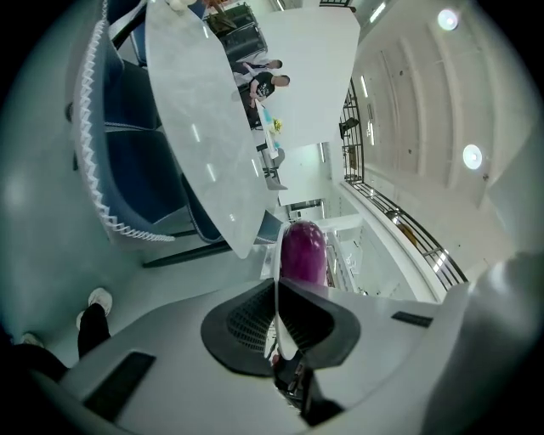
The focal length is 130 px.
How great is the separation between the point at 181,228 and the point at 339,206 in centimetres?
550.4

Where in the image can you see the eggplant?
(302,251)

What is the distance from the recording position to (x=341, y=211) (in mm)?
5014

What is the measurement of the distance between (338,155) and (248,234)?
16.713 feet

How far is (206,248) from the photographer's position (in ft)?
1.588

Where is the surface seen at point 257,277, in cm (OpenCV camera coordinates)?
(-30.4, 115.9, 230.0)

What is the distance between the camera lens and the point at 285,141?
116.88 inches

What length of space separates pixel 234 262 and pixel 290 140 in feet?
9.906

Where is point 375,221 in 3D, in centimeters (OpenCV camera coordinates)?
(243.9, 11.5, 263.4)

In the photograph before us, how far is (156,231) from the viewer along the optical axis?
73.1cm

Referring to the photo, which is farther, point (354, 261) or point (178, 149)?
point (354, 261)

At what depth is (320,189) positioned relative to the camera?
20.130ft

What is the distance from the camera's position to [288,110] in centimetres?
253.5

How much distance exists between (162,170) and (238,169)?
36.1 cm

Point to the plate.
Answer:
[286,341]

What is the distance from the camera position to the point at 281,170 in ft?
19.009

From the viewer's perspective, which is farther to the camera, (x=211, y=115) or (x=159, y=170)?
(x=159, y=170)

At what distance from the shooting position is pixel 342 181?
4.768 m

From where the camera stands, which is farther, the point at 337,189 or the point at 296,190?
the point at 296,190
